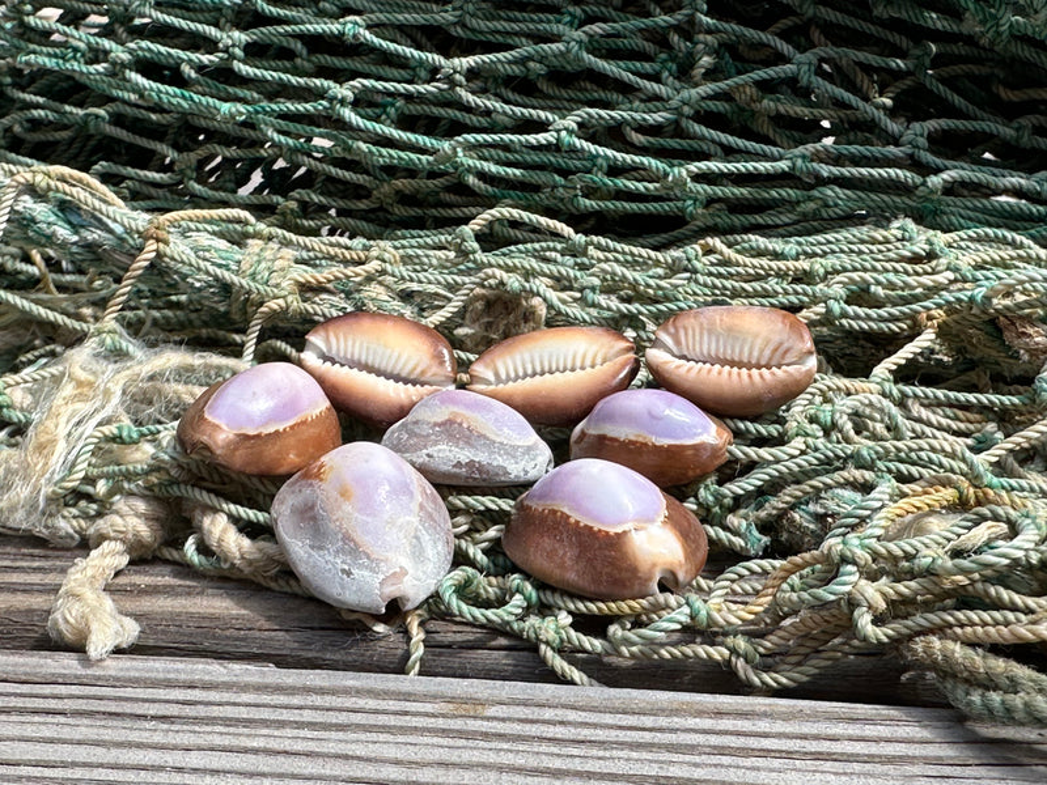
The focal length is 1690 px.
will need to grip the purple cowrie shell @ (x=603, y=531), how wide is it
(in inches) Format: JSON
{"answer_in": 1.8}
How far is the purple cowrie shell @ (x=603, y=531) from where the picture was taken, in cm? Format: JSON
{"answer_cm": 56.2}
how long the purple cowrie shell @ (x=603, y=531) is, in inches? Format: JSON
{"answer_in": 2.6}
